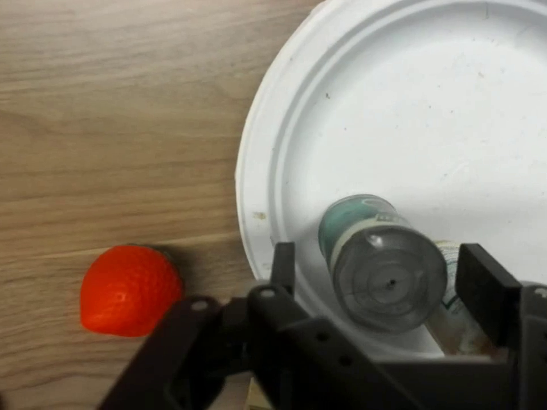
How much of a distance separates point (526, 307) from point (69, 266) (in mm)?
212

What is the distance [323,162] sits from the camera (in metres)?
0.211

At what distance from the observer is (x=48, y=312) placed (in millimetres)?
234

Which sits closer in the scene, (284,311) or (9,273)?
(284,311)

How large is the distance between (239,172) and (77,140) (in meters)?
0.084

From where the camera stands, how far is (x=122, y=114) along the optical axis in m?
0.210

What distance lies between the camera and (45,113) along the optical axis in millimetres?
210

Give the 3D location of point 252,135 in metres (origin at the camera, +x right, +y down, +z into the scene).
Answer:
(-0.009, -0.031, 0.191)

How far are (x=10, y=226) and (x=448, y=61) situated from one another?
0.234 m

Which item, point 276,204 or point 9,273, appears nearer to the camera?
point 276,204

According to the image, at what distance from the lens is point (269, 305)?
4.53 inches

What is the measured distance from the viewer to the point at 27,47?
8.03 inches

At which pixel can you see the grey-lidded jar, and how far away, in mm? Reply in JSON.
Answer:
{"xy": [391, 279], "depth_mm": 149}

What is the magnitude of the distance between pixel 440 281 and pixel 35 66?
205 mm

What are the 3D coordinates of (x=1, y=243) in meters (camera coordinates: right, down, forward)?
(-0.140, 0.020, 0.226)

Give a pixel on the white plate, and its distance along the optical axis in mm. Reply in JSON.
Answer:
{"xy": [448, 142], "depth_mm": 207}

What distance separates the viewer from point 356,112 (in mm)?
205

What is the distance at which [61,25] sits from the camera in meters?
0.201
